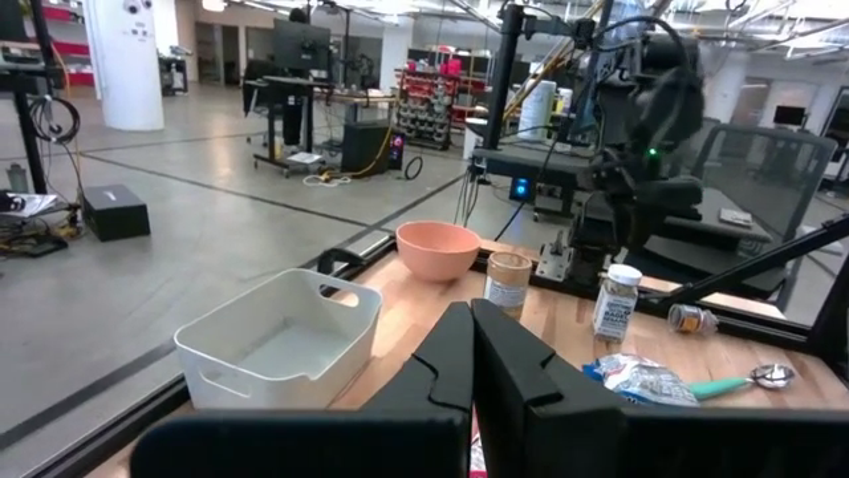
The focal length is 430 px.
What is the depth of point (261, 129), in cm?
592.5
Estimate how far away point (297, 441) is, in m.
0.036
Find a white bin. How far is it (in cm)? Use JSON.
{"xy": [275, 351], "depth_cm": 51.3}
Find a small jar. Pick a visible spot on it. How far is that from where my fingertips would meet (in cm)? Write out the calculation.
Where the fingertips would meet: at (468, 318), depth: about 11.0 cm
Small jar: at (620, 292), depth: about 60.1 cm
Forward = object depth - fingertip depth = 60.1 - 11.0 = 49.1 cm
Right of the fingertips: about 25.9 cm
Down from the fingertips: about 5.0 cm
Straight-line distance = sqrt(forward^2 + right^2 + down^2) = sqrt(49.1^2 + 25.9^2 + 5.0^2) = 55.7 cm
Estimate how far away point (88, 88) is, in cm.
551.7
